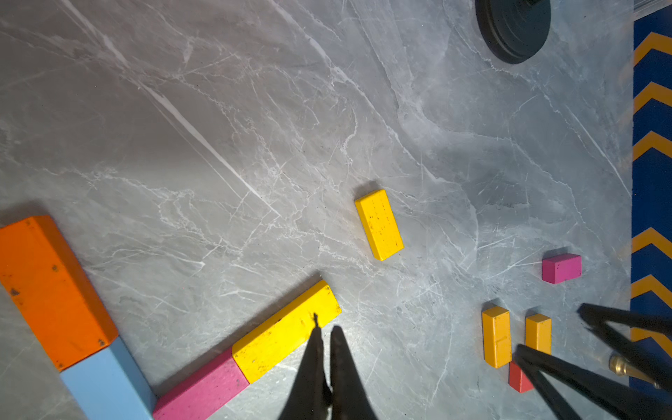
### What vertical correction in the tool frame aligns the tool tip with the yellow block @ x=260, y=350?
Shift 96 millimetres down to line up.

### tool tip to the pink cube @ x=561, y=268, distance please
I'd put it at 392 millimetres.

### Is the yellow brick @ x=495, y=317 leftward or rightward of the gripper?
For the yellow brick @ x=495, y=317, it's right.

### In this wrist-cam shot, is the yellow block @ x=260, y=350 right of the fingers?
No.

